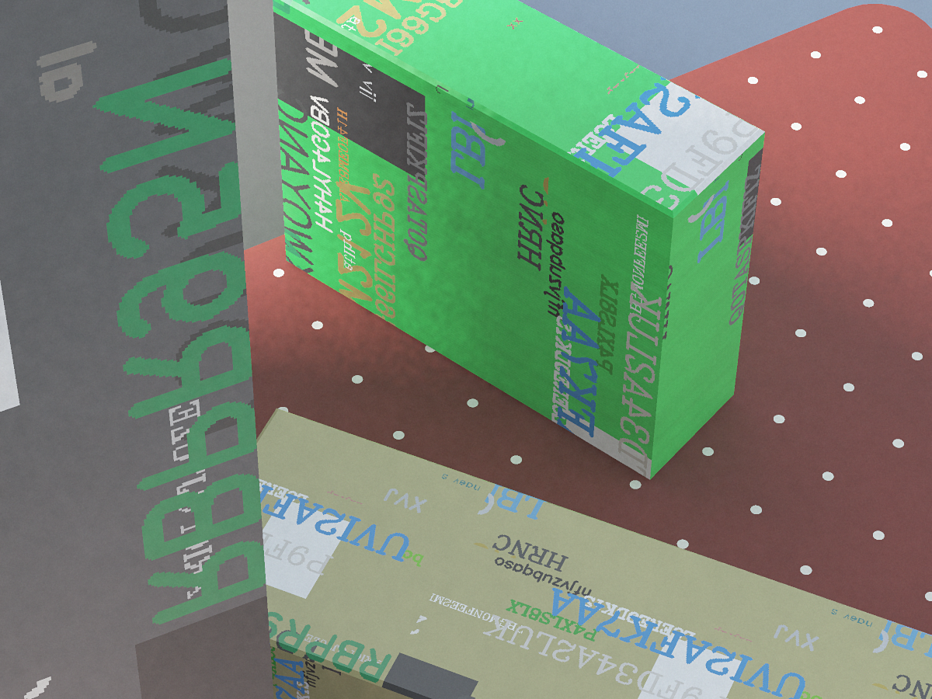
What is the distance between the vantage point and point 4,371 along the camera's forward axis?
318 millimetres

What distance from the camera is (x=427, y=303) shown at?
1.915 ft

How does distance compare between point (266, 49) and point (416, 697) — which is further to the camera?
point (266, 49)

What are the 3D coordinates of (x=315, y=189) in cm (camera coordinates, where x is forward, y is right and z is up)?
(58.5, -3.0, 3.2)

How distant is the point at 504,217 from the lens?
1.802 ft

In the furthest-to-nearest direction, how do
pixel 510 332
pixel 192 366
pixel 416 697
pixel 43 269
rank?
pixel 510 332, pixel 416 697, pixel 192 366, pixel 43 269

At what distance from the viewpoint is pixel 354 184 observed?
57.5cm

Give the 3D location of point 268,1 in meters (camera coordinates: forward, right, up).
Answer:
(0.665, -0.045, 0.079)

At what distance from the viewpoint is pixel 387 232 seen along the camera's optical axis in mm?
578

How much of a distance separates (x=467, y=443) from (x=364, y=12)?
88 millimetres

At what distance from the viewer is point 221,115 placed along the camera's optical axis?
1.004 ft

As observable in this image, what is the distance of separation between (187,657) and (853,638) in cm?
16.7

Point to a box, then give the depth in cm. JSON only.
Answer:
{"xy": [523, 207], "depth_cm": 54.3}

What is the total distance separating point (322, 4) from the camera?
0.55 m

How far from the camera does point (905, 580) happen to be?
1.822 ft

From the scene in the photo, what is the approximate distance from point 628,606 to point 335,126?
120 mm

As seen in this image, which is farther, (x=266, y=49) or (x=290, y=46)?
(x=266, y=49)

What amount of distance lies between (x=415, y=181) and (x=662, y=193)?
0.202 feet
